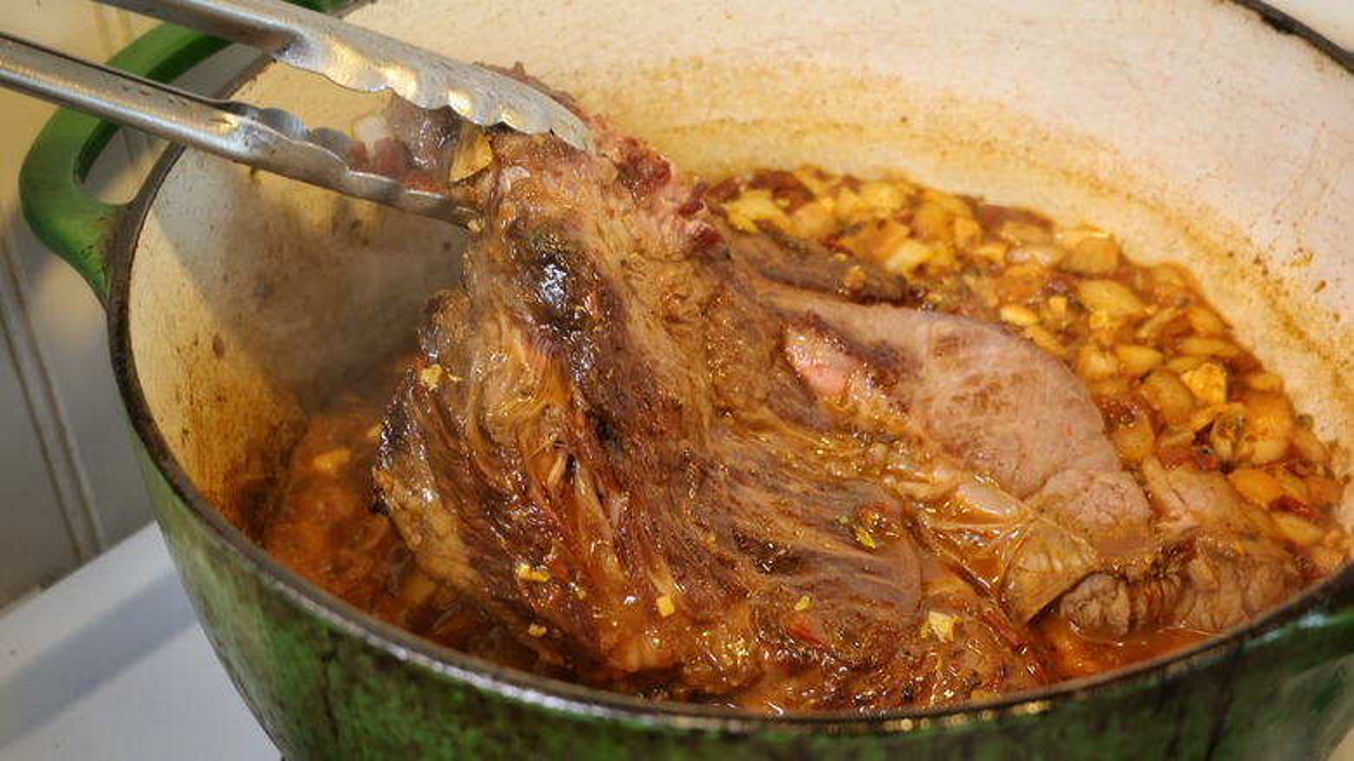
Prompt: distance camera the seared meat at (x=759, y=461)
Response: Somewhere near 47.9 centimetres.

